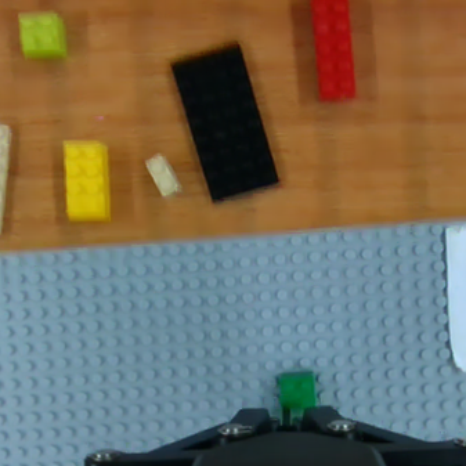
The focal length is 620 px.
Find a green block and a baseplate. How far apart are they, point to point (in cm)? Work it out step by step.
Green block: at (296, 394), depth: about 28.0 cm
Baseplate: at (190, 318), depth: about 28.7 cm
Difference in the image plane: about 5.9 cm
Depth difference = 28.7 - 28.0 = 0.7 cm
Total distance = sqrt(difference in the image plane^2 + depth difference^2) = sqrt(5.9^2 + 0.7^2) = 5.9 cm
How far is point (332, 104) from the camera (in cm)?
28.1
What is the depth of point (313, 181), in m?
0.284
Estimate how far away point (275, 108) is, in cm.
28.2
